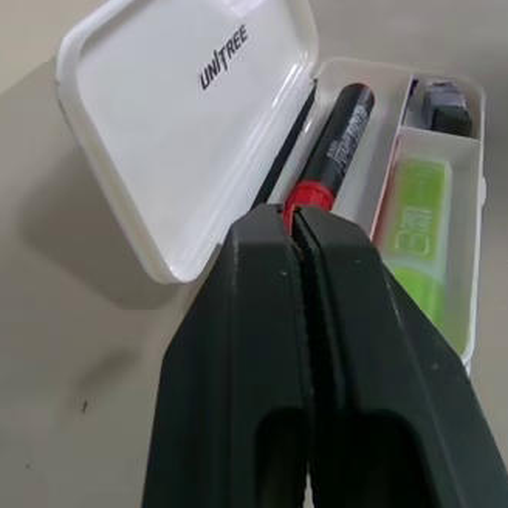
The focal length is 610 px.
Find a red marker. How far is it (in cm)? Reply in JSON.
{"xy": [316, 189], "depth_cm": 21.8}
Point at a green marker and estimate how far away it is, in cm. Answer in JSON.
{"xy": [412, 233], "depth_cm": 20.9}
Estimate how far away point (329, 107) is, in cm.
27.4
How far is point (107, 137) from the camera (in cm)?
15.4
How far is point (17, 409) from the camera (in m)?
0.162
